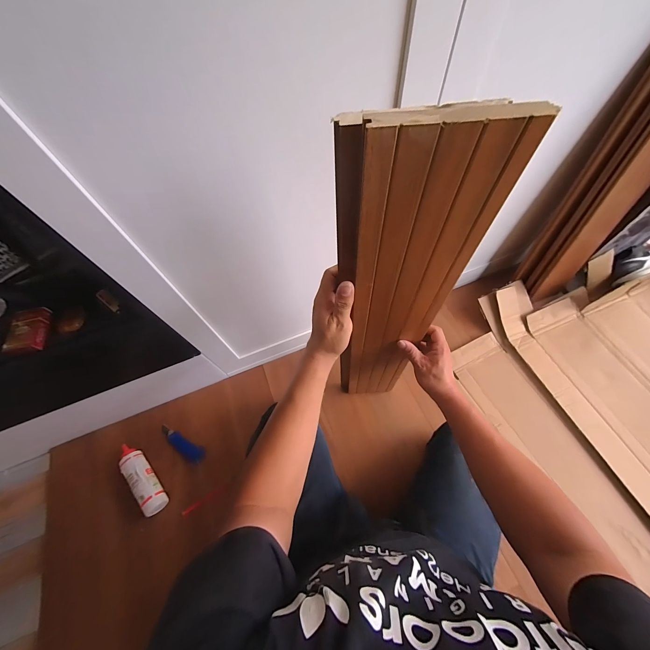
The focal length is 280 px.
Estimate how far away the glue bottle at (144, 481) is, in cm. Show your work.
Edges: (123, 445), (159, 512)
Physical span ≈ 21.2 cm
Apparent span = √((159 − 123)² + (512 − 445)²) = 76 px
Depth = focal length × physical span / apparent span = 280 × 21.2 / 76 = 78.1 cm
